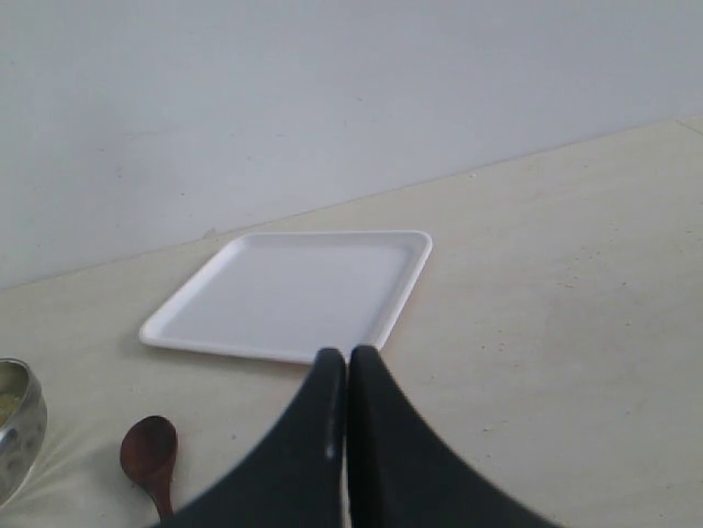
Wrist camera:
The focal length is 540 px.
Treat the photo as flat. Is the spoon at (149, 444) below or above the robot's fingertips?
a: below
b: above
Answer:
a
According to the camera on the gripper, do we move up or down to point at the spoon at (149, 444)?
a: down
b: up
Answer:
a
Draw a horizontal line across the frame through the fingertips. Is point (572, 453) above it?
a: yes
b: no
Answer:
b
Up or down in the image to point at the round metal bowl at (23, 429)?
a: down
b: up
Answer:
a
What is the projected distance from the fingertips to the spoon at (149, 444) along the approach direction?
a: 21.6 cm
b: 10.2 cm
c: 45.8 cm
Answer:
a
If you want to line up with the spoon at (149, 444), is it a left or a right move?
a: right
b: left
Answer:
b
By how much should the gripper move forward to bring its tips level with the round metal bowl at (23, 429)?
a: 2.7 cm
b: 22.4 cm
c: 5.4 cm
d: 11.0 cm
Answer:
b
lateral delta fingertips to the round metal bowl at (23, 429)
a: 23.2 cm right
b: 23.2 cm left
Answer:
b
